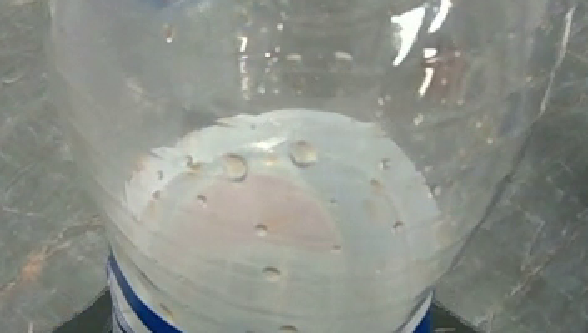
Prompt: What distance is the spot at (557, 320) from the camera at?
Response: 39.3 centimetres

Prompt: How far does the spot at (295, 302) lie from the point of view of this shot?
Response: 7.8 centimetres

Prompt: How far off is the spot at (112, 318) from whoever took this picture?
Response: 10.3 centimetres

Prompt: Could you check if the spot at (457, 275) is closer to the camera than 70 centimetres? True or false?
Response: true

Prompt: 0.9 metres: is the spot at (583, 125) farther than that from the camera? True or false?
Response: false

